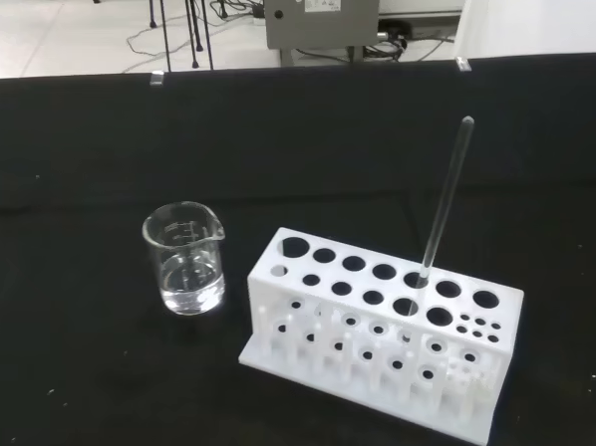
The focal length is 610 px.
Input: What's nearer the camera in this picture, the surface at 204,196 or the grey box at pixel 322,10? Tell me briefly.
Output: The surface at 204,196 is in front.
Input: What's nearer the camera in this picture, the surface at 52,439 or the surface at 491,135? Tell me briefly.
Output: The surface at 52,439 is in front.
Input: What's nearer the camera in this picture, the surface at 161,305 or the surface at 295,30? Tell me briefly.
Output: The surface at 161,305 is in front.
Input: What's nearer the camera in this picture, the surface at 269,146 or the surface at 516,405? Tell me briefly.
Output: The surface at 516,405 is in front.
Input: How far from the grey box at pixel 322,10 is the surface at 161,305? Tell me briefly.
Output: Just about 201.1 cm.
